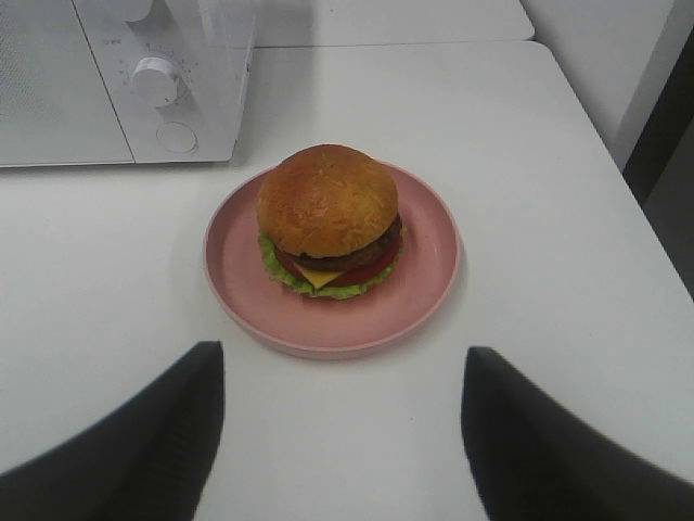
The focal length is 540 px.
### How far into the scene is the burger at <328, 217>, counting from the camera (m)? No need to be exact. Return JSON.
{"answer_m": 0.37}

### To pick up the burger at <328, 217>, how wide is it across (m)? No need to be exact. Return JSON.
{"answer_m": 0.11}

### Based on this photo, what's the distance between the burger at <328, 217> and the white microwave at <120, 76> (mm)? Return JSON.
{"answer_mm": 227}

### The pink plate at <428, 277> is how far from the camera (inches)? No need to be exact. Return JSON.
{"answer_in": 17}

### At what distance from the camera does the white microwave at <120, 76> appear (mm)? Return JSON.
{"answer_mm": 450}

